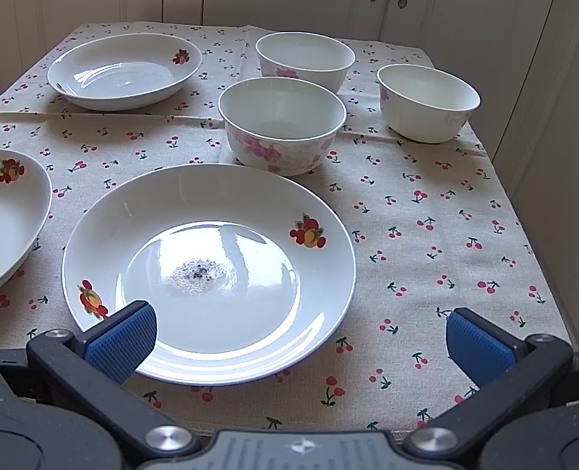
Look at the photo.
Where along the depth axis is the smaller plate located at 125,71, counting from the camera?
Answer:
50 cm.
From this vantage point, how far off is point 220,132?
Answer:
42 cm.
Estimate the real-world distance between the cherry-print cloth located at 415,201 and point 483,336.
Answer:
28 cm.
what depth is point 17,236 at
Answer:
29 cm.
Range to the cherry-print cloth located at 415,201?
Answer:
38 cm.
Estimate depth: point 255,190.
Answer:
33 cm.
